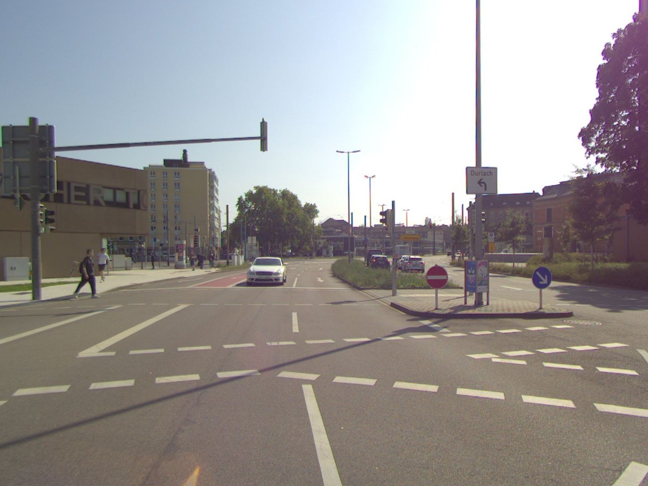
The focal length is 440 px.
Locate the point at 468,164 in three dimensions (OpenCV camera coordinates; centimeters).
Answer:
(412, -216, 1255)

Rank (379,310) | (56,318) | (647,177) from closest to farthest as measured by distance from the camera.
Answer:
(56,318) < (379,310) < (647,177)

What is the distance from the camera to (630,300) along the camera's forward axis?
14253mm

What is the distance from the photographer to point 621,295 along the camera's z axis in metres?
16.5

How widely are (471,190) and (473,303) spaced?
308cm

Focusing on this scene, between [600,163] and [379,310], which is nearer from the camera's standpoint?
[379,310]

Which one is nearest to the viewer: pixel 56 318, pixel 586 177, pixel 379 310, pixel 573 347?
pixel 573 347

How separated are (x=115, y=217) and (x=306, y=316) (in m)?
26.0

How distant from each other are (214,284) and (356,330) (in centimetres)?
1255

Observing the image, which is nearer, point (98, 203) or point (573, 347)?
point (573, 347)

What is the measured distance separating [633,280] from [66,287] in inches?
1035

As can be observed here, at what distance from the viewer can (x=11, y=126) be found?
53.1 feet

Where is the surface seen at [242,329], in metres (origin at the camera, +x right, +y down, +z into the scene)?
(-1.54, 1.57, 8.31)

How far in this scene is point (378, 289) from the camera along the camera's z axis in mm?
17648

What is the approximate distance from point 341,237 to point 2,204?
104 feet

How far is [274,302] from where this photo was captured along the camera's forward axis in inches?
512

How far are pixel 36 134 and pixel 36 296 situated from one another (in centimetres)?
559

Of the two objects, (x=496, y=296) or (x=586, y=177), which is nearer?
(x=496, y=296)

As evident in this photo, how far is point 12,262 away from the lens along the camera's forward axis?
2607 cm

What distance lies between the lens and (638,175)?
2855cm

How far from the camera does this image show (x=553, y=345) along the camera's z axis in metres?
7.24

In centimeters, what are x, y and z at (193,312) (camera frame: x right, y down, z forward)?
(-317, 163, 1078)

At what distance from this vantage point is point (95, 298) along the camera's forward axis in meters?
14.5
